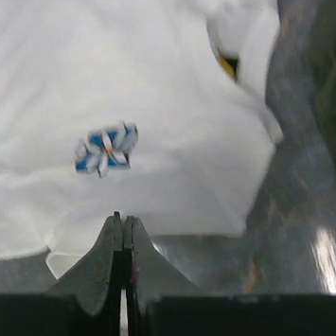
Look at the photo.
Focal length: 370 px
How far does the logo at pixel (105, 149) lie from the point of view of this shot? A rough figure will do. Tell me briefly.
Estimated at 47 centimetres.
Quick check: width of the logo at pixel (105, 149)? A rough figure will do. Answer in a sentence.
It's about 5 centimetres across.
